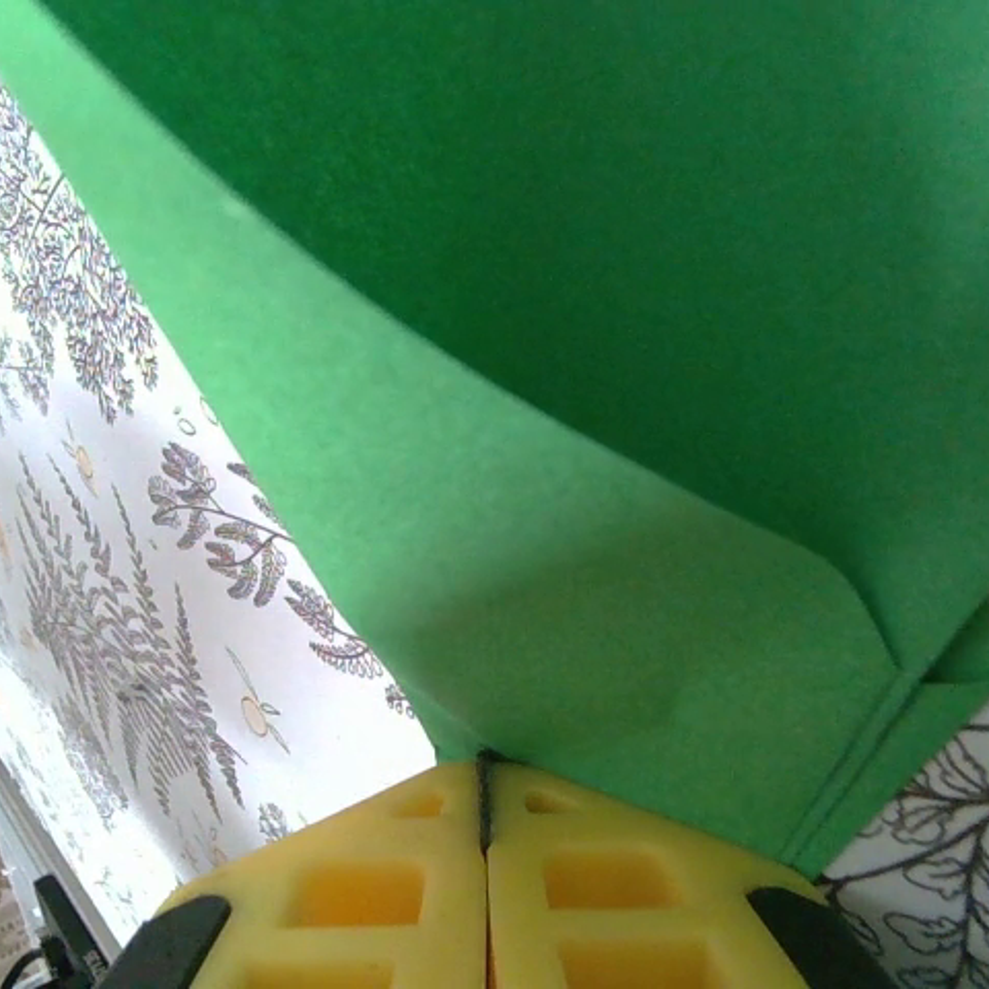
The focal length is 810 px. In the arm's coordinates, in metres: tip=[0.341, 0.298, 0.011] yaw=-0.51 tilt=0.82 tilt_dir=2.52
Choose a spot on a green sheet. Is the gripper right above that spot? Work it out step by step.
Green sheet: at (658, 351)
Where the gripper would land: (499, 792)
Offset right in the picture ≈ 0.021 m
Offset up in the picture ≈ 0.055 m
Picture right, in the arm's axes = (cos(yaw), sin(yaw)) = (cos(-0.51), sin(-0.51)) = (0.873, -0.488)
Picture up, in the arm's axes = (-sin(yaw), cos(yaw)) = (0.488, 0.873)
Move = offset right * picture right + offset up * picture up = 0.021 * (0.873, -0.488) + 0.055 * (0.488, 0.873) = (0.045, 0.038) m
Target = tip + move = (0.341, 0.298) + (0.045, 0.038) = (0.386, 0.336) m
Distance to move = sqrt(0.045^2 + 0.038^2) = 0.059 m
Lined up (within 0.02 m)? 0.059 >= 0.02, so no
